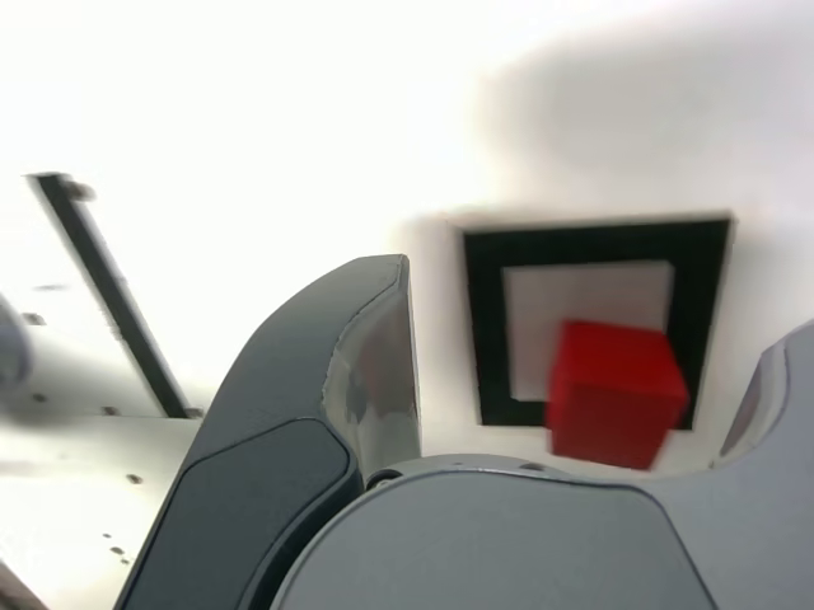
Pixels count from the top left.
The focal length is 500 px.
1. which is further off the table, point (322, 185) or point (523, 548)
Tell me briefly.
Point (523, 548) is higher.
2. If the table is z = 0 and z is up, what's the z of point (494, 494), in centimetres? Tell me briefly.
It's 14.3 cm up.
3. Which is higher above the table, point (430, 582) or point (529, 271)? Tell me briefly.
It's point (430, 582).
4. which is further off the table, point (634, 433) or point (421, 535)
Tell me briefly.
Point (421, 535) is higher.
